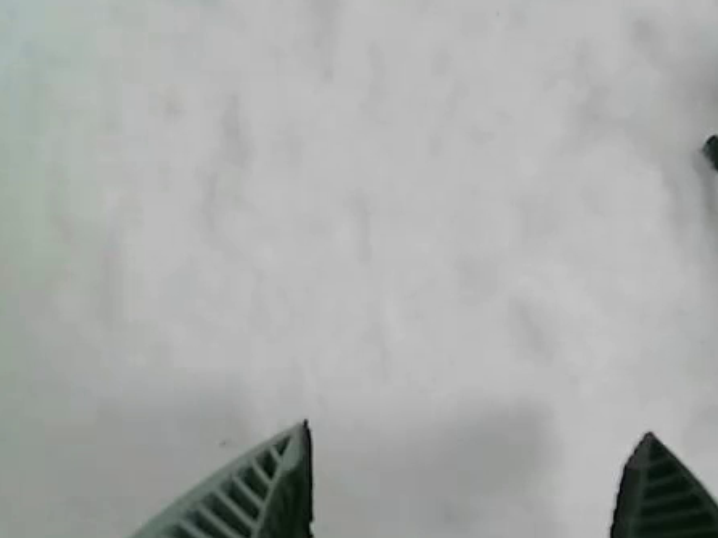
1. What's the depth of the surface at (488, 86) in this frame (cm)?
14.5
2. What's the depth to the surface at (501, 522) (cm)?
13.1
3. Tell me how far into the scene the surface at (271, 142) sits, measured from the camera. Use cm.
14.6
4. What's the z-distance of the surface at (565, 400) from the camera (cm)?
13.3
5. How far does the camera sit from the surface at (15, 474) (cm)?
13.7
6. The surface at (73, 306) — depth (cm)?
14.2
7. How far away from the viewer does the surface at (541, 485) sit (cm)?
13.1
